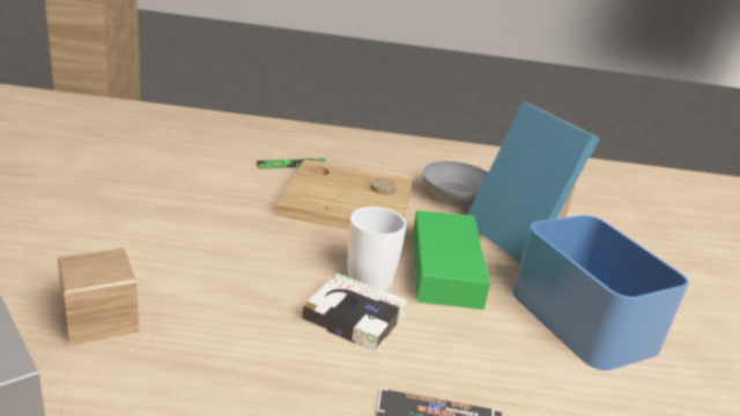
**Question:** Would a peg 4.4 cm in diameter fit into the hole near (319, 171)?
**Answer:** No.

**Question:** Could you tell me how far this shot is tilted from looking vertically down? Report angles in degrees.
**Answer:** 62

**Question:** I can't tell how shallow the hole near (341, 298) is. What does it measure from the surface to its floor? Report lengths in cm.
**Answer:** 0.4

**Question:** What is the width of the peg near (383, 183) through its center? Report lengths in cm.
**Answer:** 2.7

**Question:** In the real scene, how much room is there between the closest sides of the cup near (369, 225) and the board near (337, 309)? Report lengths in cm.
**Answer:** 1.0

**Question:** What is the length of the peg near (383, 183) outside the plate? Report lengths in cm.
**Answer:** 0.7

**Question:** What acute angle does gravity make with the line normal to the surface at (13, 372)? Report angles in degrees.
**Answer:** 1

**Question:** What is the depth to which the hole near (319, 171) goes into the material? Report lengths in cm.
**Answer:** 0.9

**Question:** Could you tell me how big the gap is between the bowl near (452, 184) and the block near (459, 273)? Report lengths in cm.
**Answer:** 5.0

